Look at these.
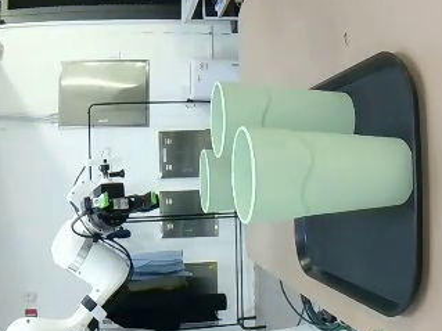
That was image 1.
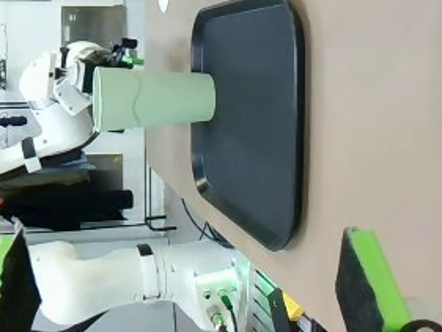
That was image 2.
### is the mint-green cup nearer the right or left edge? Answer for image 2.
Left

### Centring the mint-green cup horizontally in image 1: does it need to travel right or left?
Left

